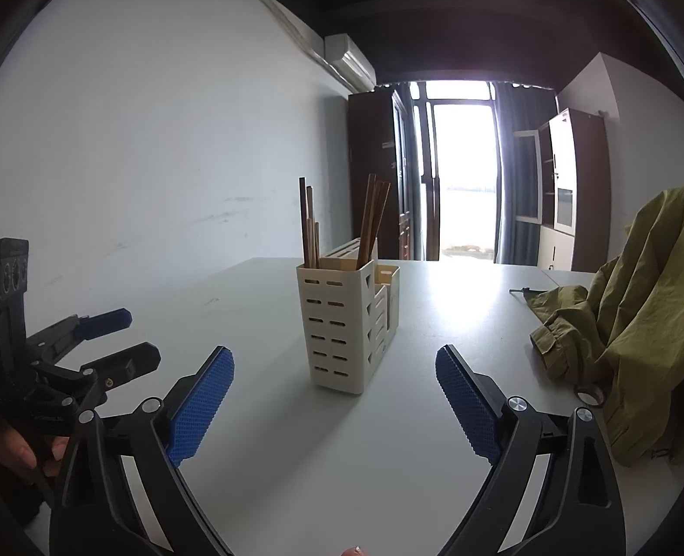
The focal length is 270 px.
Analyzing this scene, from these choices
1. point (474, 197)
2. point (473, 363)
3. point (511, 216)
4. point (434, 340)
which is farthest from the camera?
point (474, 197)

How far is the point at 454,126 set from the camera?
263.8cm

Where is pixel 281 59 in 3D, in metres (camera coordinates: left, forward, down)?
(0.358, 1.178, -1.308)

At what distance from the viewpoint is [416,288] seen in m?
0.68

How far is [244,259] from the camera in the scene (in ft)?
3.89

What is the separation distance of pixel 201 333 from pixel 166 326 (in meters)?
0.12

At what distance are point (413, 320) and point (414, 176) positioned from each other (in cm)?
276.1

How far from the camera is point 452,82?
8.026 feet

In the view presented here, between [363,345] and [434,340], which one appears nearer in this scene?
[363,345]

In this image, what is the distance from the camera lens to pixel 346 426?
269 millimetres

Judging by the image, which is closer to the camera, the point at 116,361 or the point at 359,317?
the point at 116,361

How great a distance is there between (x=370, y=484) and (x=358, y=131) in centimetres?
240.8

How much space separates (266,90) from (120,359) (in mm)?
1497

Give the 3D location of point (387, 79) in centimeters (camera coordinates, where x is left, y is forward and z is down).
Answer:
(-51.2, 238.6, -222.8)

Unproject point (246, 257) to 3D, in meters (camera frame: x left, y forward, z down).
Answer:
(0.446, 1.197, -0.096)

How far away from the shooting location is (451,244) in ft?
10.29

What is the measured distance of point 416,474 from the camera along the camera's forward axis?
0.20 meters

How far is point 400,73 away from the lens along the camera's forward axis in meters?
2.27

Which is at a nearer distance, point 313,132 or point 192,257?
point 192,257

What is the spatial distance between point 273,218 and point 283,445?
4.120 ft

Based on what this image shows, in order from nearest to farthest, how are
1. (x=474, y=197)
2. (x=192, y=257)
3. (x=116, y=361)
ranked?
(x=116, y=361), (x=192, y=257), (x=474, y=197)

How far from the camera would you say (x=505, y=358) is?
1.143ft

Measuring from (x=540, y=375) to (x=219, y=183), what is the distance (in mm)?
1179
